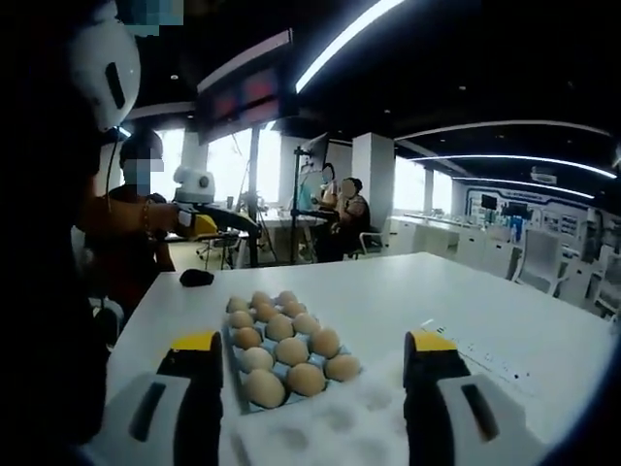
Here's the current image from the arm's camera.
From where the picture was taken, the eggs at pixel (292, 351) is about 22.1 centimeters away.
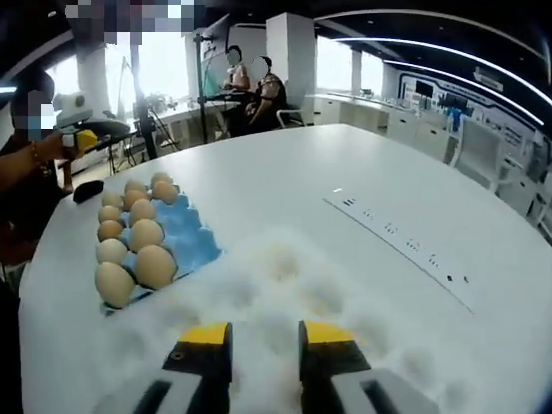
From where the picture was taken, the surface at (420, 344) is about 10.6 centimeters away.
